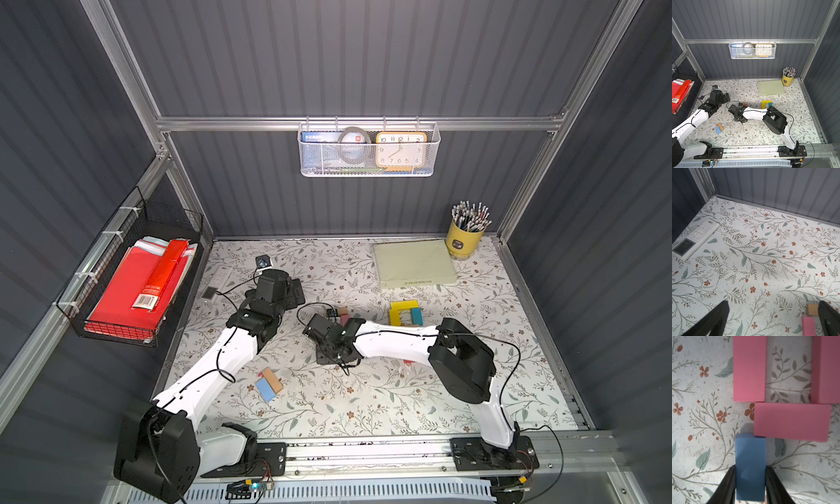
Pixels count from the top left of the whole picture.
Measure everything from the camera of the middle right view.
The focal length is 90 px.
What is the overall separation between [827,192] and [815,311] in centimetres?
40.9

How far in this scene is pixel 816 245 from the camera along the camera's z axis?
33.7 centimetres

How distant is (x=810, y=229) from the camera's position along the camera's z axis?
1.227 feet

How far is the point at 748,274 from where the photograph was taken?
298 millimetres

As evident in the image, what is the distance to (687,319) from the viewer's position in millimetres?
256

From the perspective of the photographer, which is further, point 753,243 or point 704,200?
point 704,200

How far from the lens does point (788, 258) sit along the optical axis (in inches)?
12.49

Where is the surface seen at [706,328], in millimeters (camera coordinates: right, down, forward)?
(-33, 49, 72)

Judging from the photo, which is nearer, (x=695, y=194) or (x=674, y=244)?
(x=674, y=244)

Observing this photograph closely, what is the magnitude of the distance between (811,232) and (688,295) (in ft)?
1.491

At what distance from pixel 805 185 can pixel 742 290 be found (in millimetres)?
424

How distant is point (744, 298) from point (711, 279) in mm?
106

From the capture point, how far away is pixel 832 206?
362mm

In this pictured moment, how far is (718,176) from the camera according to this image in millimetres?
442

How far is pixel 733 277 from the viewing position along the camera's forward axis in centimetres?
29.6

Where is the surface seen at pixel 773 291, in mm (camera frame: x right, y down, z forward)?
(54, 109, 270)

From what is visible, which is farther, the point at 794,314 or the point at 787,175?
the point at 787,175

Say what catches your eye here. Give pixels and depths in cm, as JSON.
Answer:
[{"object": "remote", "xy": [695, 239], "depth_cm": 34.3}]
